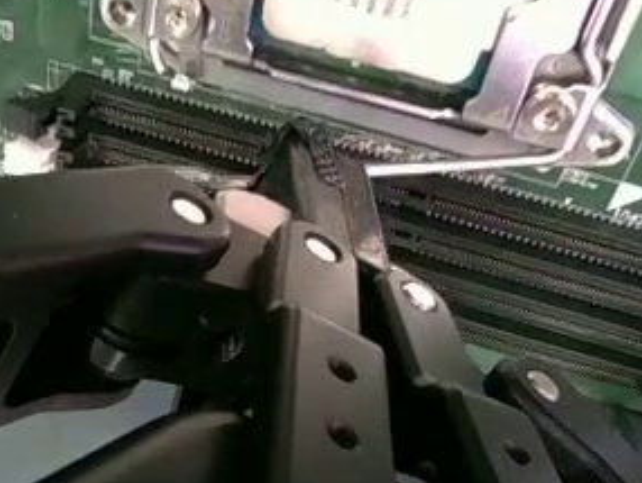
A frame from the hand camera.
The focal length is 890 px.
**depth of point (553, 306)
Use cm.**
19.4 centimeters.

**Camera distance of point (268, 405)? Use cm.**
8.7 centimeters.

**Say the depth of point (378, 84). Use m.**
0.167 meters.

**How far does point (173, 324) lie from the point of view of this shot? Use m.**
0.112 meters.

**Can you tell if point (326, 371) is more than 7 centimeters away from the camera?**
Yes.

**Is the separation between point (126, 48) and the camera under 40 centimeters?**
Yes.

